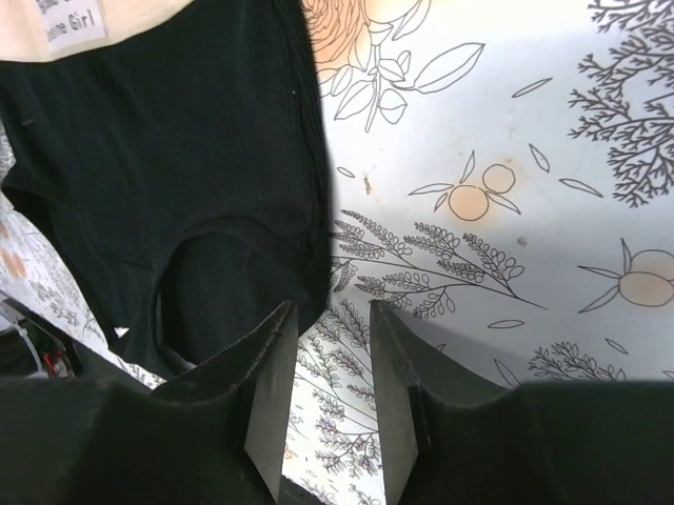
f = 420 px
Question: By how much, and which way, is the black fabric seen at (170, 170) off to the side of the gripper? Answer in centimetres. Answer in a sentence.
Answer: To line the gripper up with the black fabric seen at (170, 170), it needs to move 7.8 centimetres to the left.

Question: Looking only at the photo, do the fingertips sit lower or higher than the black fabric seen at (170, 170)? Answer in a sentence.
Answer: The fingertips are lower in the photo.

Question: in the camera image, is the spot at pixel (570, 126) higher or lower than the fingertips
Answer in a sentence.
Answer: The spot at pixel (570, 126) is higher in the camera image.

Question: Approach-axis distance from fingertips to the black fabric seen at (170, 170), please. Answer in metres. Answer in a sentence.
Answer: Only counting the approach direction, the black fabric seen at (170, 170) is forward of the fingertip plane by 0.075 metres.

